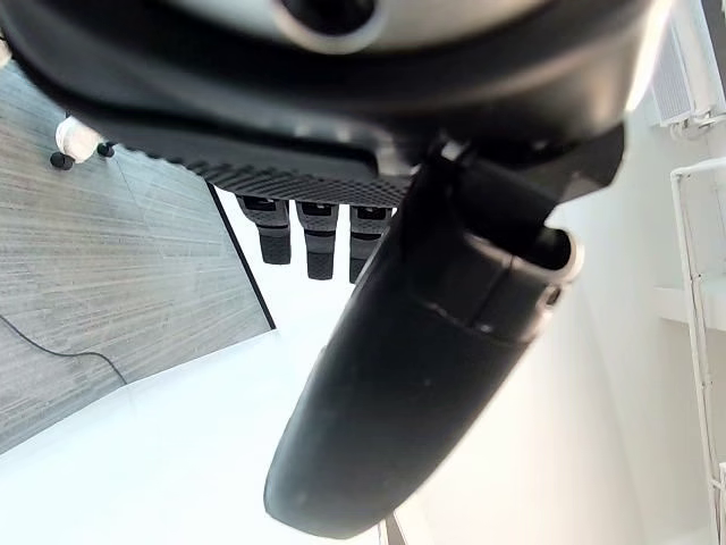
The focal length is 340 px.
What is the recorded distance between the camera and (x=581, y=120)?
0.156 feet

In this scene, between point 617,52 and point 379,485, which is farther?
point 379,485

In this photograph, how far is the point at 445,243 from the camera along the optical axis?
0.180 ft

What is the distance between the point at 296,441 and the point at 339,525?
0.023m

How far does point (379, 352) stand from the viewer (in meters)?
0.061

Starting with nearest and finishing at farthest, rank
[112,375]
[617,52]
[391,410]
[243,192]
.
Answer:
[617,52]
[391,410]
[243,192]
[112,375]

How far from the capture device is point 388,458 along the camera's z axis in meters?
0.068

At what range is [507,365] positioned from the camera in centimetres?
6.2

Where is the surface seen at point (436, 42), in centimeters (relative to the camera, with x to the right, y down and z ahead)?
(0.7, -2.9, 4.1)

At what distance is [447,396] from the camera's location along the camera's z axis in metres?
0.063

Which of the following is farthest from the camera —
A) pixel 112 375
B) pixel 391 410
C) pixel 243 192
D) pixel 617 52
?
pixel 112 375

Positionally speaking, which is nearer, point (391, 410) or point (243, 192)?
point (391, 410)

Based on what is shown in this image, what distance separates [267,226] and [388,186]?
0.292 feet

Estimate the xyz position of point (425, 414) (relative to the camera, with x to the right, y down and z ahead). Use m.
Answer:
(0.009, 0.024, 0.064)

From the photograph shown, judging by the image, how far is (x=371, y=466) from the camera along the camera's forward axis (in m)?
0.069

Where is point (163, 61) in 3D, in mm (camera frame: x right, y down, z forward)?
(-26, -27, 41)

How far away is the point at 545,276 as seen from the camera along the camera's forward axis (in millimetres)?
54

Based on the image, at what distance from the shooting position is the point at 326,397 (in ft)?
0.221

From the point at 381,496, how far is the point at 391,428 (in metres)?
0.019

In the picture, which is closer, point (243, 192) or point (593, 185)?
point (593, 185)

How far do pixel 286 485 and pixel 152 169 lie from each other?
2.287 m

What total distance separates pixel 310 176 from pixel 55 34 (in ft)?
0.131
